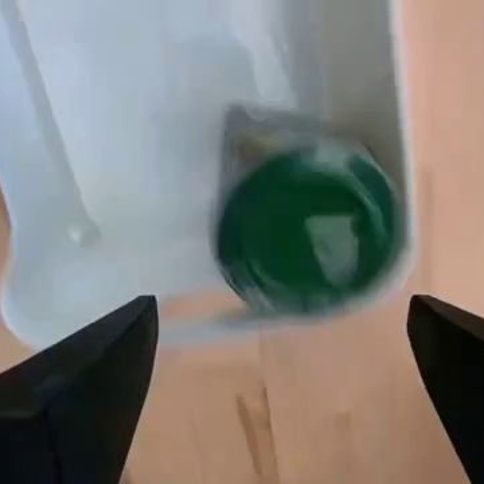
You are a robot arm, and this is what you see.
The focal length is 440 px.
### Looking at this wrist-camera photo, should the end effector go up or down to be pointed right at the white tray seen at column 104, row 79? Answer in JSON.
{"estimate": "up"}

### Tell me whether the jaws would still fall short of the white tray once pushed 60 mm along their axis. Answer in JSON.
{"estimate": true}

### Determine whether the white tray is positioned to the right of the gripper in the frame. Answer in JSON.
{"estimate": false}

